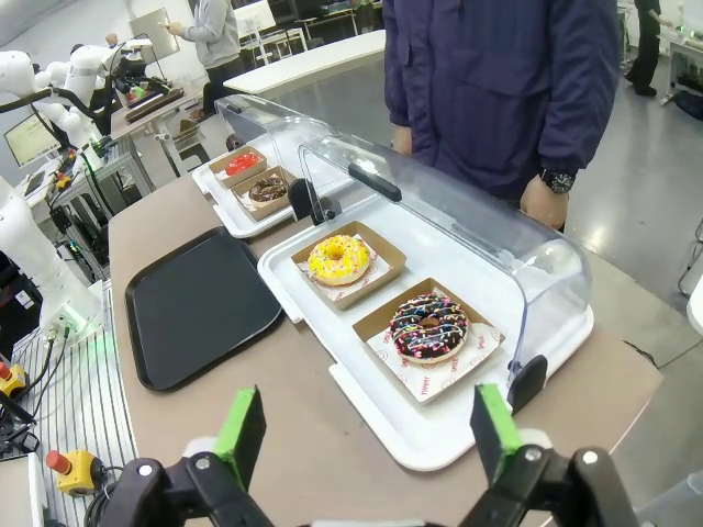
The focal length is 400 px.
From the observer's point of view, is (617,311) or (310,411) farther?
(617,311)

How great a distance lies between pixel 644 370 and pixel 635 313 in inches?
42.69

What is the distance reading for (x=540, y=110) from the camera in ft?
1.905

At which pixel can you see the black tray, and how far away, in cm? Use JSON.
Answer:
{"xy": [199, 306], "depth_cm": 63.7}

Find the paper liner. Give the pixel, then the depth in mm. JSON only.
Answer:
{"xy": [422, 379], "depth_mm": 433}

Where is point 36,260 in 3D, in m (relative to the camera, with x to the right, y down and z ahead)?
(-0.745, -0.026, 0.726)

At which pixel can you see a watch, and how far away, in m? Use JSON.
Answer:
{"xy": [555, 179], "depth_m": 0.605}

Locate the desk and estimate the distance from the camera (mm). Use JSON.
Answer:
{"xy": [281, 368], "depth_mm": 510}

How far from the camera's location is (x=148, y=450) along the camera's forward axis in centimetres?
44.7

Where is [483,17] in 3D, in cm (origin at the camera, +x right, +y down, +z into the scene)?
(21.1, -40.9, 52.0)

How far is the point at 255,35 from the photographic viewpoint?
351.5 centimetres

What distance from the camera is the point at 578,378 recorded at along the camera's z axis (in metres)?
0.396

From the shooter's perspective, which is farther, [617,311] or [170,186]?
[617,311]

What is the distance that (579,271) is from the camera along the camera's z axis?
0.329m

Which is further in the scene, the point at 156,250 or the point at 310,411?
the point at 156,250

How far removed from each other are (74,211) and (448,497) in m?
2.591

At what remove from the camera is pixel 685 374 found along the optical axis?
94.9cm

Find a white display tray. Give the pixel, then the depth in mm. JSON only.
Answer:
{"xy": [328, 329], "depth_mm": 526}

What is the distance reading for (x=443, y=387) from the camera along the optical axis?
0.415 m

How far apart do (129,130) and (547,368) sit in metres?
2.041

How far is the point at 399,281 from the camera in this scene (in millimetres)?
573

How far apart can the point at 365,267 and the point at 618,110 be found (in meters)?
3.159
